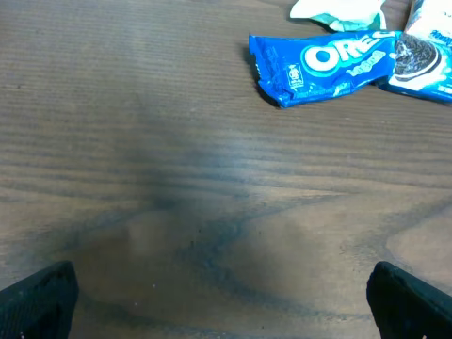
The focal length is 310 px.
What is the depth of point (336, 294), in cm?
17.7
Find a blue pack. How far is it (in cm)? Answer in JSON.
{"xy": [315, 69], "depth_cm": 21.6}
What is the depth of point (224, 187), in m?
0.192
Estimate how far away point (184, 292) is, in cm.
16.3
